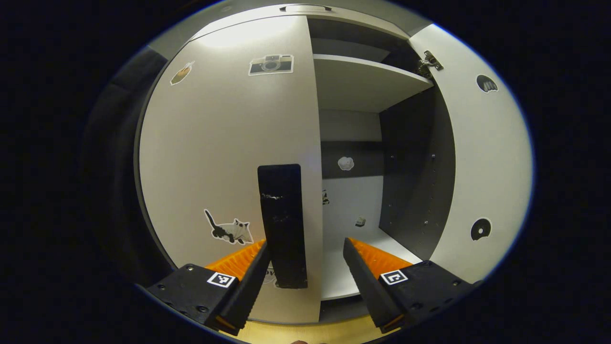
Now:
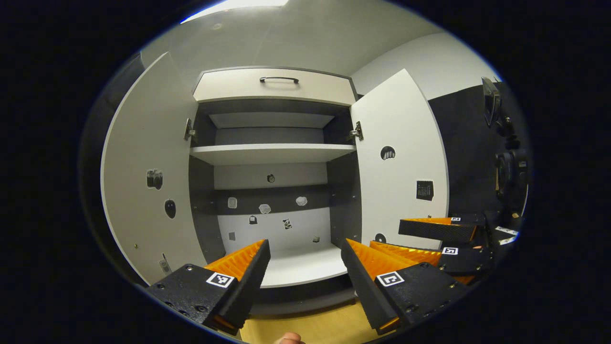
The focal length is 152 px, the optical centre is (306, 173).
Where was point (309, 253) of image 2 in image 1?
hidden
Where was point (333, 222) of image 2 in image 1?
[387, 199]
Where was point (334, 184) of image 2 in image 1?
[391, 142]
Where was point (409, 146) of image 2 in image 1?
out of view
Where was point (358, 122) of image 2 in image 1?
[426, 52]
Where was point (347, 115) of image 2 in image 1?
[406, 49]
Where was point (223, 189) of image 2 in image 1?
hidden
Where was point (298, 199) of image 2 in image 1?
[341, 161]
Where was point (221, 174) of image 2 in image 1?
hidden
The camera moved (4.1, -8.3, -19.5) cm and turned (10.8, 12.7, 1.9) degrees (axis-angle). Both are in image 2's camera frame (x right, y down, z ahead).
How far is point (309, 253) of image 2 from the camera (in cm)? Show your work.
Same point in image 1: hidden, so can't triangulate
Estimated depth: about 56.9 cm
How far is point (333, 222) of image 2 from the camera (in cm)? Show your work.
Same point in image 1: (387, 199)
Lens distortion: too large to triangulate
Estimated depth: about 64.1 cm
